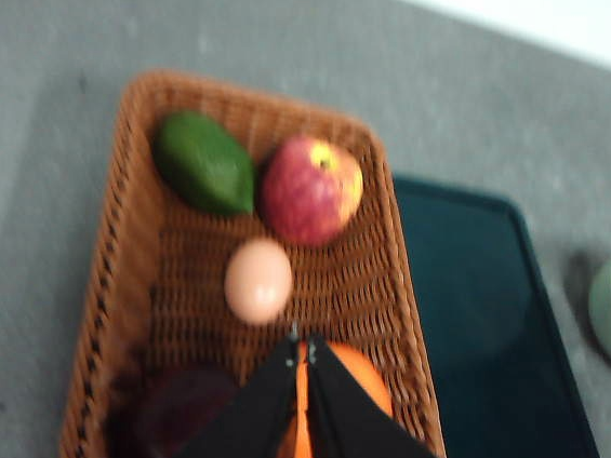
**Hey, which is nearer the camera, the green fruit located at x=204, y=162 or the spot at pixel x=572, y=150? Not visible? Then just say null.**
the green fruit located at x=204, y=162

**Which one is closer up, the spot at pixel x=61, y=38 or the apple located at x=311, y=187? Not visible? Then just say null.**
the apple located at x=311, y=187

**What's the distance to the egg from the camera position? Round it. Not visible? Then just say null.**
30 cm

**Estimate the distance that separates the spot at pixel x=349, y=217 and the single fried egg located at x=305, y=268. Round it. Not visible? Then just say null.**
null

